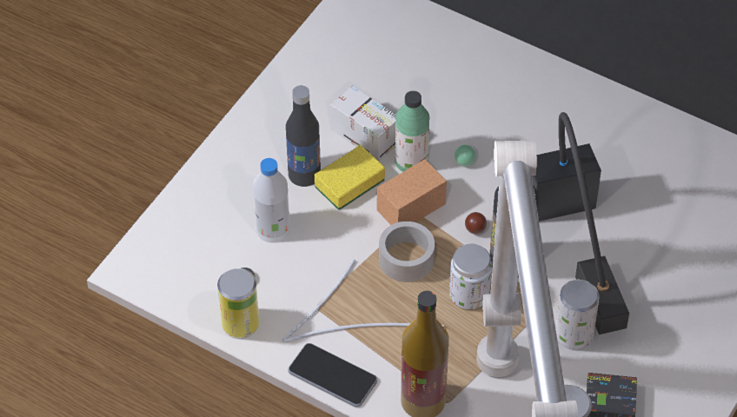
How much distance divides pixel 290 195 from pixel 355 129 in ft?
0.559

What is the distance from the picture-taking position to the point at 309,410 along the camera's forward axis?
4214mm

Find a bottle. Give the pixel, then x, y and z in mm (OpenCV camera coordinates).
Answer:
(424, 361), at (90, 246, 3236)

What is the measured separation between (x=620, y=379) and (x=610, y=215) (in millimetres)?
368

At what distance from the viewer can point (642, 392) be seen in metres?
3.410

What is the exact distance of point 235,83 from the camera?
4759mm

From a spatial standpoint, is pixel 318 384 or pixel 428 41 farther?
pixel 428 41

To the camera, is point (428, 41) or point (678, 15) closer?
point (678, 15)

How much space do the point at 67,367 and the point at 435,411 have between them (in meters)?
1.181

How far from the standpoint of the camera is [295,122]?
11.653ft

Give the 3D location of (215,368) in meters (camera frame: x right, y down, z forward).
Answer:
(-0.323, 0.340, 4.276)

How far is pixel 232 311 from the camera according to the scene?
341.1 centimetres

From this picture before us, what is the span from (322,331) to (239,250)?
0.233 meters

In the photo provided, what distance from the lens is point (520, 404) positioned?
339.6 centimetres

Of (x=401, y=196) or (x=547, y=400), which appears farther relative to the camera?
(x=401, y=196)

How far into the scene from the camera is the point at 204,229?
3.619 meters

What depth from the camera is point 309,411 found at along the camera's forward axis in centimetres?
421.2

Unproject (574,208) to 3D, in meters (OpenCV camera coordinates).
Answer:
(0.369, -0.001, 3.623)
